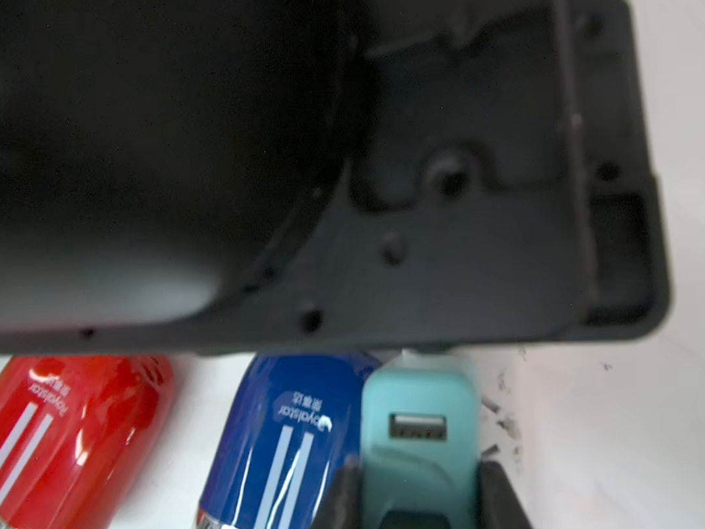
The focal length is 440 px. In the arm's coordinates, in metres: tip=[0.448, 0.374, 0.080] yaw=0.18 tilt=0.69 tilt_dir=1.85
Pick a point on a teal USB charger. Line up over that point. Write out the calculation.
Teal USB charger: pixel (422, 398)
Where the gripper would land: (419, 483)
Gap right in the image ~ 0.001 m
Gap up in the image ~ 0.018 m
Image right, in the arm's axes = (cos(yaw), sin(yaw)) = (cos(0.18), sin(0.18)) = (0.984, 0.179)
Image up, in the arm's axes = (-sin(yaw), cos(yaw)) = (-0.179, 0.984)
Move = gap right * image right + gap up * image up = 0.001 * (0.984, 0.179) + 0.018 * (-0.179, 0.984) = (-0.002, 0.018) m
New position = tip + move = (0.448, 0.374) + (-0.002, 0.018) = (0.446, 0.392) m
Length of the move = sqrt((-0.002)**2 + 0.018**2) = 0.018 m
Lined up already (within 0.02 m)? 0.018 < 0.02, so yes
